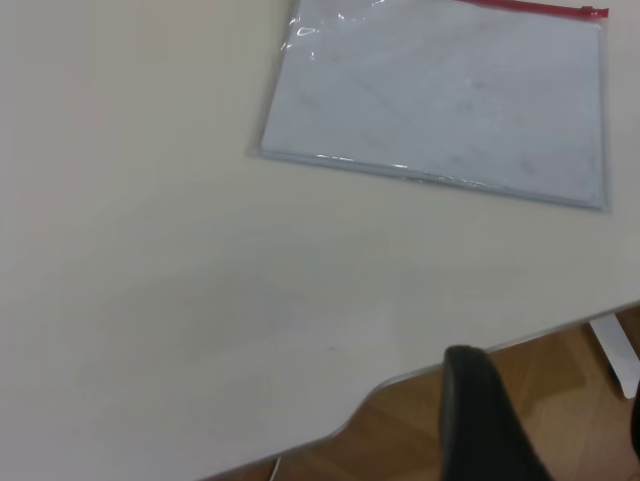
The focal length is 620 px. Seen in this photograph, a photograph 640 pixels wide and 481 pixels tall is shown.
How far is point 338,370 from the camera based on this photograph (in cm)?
47.8

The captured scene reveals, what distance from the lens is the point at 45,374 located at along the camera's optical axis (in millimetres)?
469

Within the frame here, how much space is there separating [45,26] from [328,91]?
0.28 m

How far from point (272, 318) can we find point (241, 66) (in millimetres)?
258

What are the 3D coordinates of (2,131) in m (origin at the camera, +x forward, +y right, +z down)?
(0.562, -0.281, -0.097)

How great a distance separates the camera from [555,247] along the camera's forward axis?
533mm

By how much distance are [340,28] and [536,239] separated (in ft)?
0.94

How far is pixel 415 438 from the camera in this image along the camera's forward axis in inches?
51.09

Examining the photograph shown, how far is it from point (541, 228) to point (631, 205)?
0.09m

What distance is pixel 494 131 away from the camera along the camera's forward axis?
58.3 centimetres

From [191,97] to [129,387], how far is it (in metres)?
0.27

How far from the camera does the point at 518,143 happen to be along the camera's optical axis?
0.58 metres

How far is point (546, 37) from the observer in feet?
2.09

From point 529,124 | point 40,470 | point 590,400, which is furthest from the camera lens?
point 590,400

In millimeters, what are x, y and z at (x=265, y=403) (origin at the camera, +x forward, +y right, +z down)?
(465, -41, 122)

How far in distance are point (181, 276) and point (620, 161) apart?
408mm

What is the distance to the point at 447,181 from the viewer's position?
558mm

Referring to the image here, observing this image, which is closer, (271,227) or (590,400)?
(271,227)

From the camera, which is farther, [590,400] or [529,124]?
[590,400]

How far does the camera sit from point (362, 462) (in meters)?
1.28

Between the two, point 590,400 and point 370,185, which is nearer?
point 370,185

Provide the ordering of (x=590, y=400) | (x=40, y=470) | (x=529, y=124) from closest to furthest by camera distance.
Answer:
1. (x=40, y=470)
2. (x=529, y=124)
3. (x=590, y=400)

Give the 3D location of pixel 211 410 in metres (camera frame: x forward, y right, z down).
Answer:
(0.461, -0.080, 0.126)
